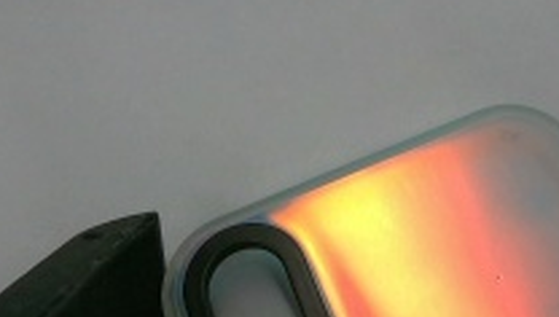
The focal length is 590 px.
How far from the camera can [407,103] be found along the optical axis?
11.3cm

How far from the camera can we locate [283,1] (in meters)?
0.129

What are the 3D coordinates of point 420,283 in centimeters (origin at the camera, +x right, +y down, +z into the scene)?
(2.4, 2.1, 9.7)

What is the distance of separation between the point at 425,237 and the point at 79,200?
0.064 m

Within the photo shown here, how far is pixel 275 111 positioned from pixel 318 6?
0.027m

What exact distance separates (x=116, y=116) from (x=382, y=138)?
0.052 meters

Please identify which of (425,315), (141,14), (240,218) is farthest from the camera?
(141,14)

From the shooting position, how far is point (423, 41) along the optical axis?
119 mm

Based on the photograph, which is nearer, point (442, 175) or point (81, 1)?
point (442, 175)

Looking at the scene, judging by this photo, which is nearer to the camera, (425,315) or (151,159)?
(425,315)

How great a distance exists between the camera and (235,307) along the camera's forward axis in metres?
0.090

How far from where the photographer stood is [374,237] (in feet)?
0.333

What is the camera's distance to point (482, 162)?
0.343ft

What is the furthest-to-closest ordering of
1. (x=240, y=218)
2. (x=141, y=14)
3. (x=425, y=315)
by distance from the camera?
(x=141, y=14), (x=240, y=218), (x=425, y=315)

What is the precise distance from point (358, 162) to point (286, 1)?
42 millimetres

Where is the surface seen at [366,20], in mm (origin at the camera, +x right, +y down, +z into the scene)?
(19, -29, 124)

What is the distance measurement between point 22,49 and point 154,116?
3.4 centimetres

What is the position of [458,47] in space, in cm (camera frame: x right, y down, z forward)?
(3.7, -2.3, 11.7)

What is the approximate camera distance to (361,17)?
12.4 cm

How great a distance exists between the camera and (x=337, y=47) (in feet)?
0.399

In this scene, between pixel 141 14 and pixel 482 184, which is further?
pixel 141 14

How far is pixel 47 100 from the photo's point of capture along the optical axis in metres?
0.126
